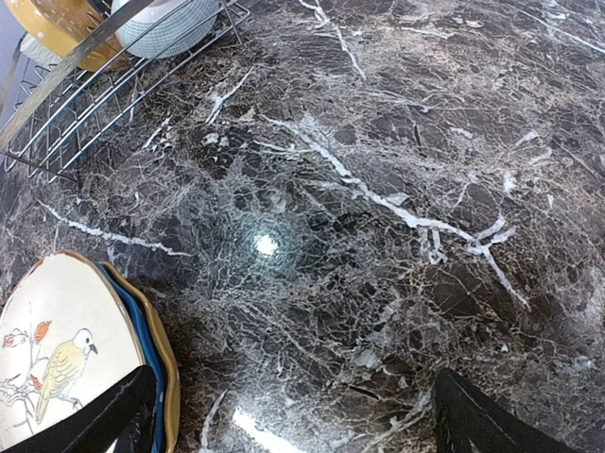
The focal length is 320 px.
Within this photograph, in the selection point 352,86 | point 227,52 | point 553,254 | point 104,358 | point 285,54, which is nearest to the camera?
point 553,254

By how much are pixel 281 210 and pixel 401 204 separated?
77mm

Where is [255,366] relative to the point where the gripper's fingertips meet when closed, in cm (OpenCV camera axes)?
(-2.3, 3.2, 8.8)

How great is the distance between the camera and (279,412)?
167 millimetres

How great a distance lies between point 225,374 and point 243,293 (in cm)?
5.3

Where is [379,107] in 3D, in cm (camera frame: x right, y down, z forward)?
(6.2, -8.7, 21.7)

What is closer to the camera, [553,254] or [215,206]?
[553,254]

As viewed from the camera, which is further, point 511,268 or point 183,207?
point 183,207

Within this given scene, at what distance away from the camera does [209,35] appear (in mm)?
316

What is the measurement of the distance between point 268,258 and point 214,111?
0.15m

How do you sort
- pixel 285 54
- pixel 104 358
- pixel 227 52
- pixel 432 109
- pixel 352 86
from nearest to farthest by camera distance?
pixel 104 358 → pixel 432 109 → pixel 352 86 → pixel 285 54 → pixel 227 52

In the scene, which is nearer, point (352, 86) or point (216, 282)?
point (216, 282)

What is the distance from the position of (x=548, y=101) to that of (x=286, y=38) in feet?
0.78

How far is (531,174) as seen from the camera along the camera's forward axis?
0.17 metres

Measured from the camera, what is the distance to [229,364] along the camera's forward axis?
18.6 centimetres

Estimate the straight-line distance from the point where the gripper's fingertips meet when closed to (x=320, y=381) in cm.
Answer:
8.3

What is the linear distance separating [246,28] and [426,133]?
9.03 inches

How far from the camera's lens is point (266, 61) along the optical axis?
0.27 metres

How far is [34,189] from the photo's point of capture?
33.8cm

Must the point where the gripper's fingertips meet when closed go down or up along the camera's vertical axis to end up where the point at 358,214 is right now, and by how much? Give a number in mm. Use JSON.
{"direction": "up", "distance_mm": 60}

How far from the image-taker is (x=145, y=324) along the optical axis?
0.18 meters

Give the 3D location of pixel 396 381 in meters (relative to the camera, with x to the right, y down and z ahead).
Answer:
(0.056, 0.084, 0.156)

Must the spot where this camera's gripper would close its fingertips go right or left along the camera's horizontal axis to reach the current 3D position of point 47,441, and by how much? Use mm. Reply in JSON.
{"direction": "left", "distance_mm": 55}

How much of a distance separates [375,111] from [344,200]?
0.239ft

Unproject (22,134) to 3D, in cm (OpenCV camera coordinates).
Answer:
(-49.5, -17.0, 43.0)

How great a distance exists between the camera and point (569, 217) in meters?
0.15

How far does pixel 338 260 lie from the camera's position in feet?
0.62
